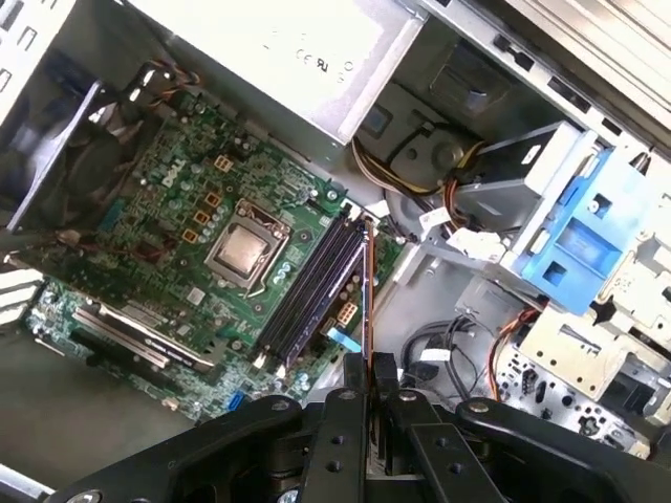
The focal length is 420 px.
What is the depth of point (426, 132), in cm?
36.8
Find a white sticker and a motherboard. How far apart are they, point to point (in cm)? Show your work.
White sticker: at (438, 215), depth ≈ 34.3 cm
Motherboard: at (211, 290), depth ≈ 36.2 cm
Offset across the image ≈ 20.4 cm
Depth offset = 36.2 − 34.3 = 1.9 cm
Total distance = √(offset across the image² + depth offset²) = √(20.4² + 1.9²) = 20.5 cm
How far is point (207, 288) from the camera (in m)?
0.36
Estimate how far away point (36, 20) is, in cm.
18.5
